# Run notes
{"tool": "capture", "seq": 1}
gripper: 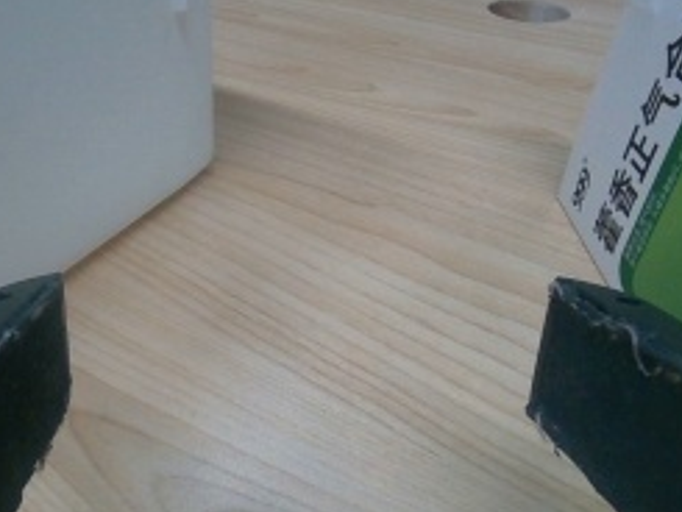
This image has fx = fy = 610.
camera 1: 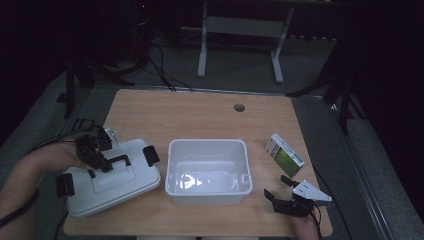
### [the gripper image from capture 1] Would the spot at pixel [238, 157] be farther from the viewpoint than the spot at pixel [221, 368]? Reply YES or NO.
YES

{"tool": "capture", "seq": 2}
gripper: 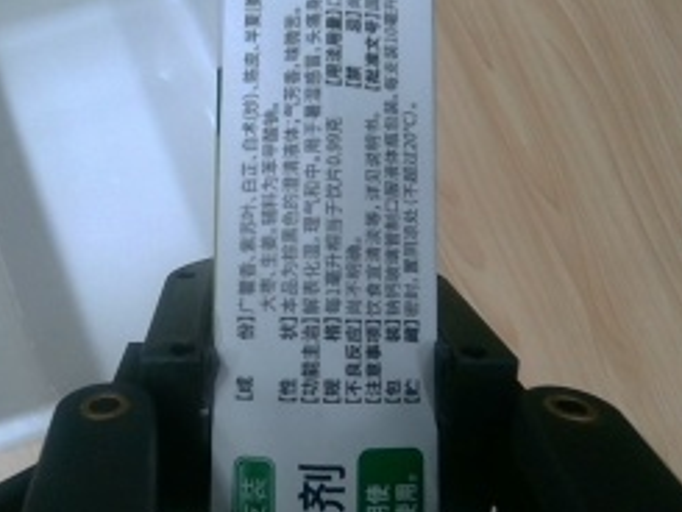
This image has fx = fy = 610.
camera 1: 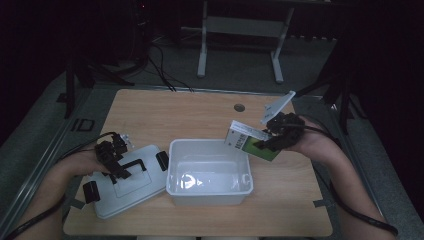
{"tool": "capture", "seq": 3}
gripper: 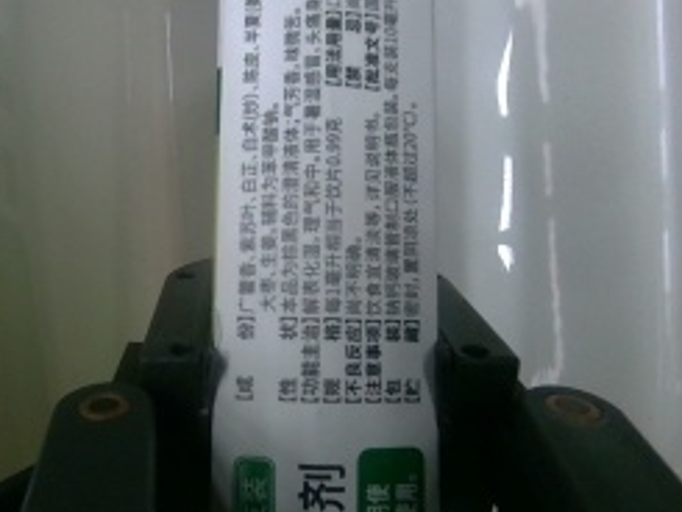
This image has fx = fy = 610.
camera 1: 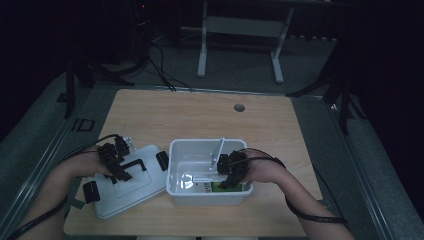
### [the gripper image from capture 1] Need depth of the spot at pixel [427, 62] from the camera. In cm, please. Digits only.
34.3

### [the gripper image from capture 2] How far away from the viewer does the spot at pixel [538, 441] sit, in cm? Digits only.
7.0

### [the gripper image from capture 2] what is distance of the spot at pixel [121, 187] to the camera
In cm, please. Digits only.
33.0

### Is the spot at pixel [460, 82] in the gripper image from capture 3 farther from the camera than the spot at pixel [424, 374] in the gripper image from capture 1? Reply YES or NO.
YES

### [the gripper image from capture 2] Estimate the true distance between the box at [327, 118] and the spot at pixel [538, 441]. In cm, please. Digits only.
4.9

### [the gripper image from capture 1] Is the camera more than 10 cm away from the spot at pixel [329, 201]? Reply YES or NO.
YES

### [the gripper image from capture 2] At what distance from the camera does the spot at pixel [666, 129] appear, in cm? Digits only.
43.5

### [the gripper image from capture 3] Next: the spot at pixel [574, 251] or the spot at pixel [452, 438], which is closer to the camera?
spot at pixel [452, 438]

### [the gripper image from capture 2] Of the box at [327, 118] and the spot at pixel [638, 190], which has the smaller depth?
box at [327, 118]

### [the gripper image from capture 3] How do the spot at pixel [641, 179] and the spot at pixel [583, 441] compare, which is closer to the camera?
spot at pixel [583, 441]

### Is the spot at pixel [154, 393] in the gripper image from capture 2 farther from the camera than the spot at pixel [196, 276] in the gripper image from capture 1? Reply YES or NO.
NO

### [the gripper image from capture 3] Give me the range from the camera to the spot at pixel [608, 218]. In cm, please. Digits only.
20.6

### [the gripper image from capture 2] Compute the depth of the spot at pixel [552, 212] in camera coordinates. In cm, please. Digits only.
39.9

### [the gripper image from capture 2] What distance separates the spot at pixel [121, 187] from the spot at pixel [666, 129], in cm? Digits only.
35.1

